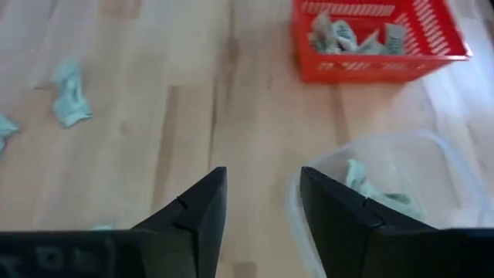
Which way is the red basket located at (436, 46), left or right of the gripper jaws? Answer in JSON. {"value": "right"}
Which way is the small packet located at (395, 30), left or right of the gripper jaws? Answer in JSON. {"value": "right"}
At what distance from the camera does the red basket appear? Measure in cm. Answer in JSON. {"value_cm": 25}
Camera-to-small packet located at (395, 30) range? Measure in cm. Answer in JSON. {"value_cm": 27}
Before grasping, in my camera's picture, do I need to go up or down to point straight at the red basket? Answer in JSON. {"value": "up"}
